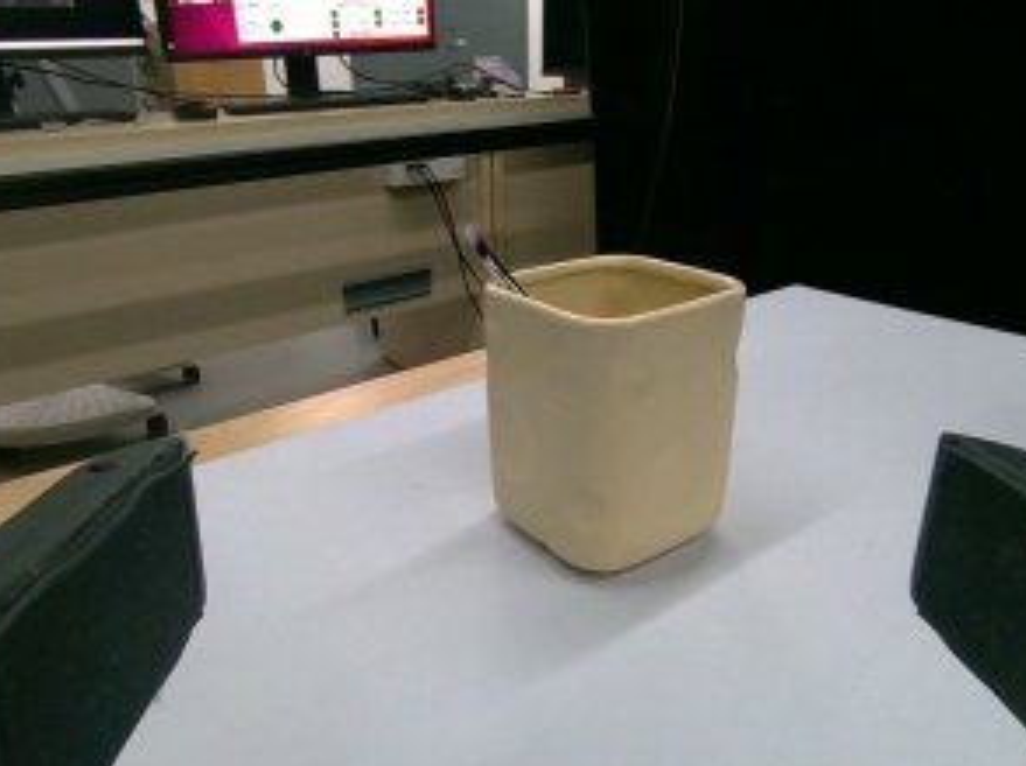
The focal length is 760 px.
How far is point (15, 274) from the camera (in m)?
1.228
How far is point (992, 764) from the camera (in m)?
0.217
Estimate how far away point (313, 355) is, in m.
2.336
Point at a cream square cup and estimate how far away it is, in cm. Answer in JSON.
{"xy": [614, 348], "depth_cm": 25.7}
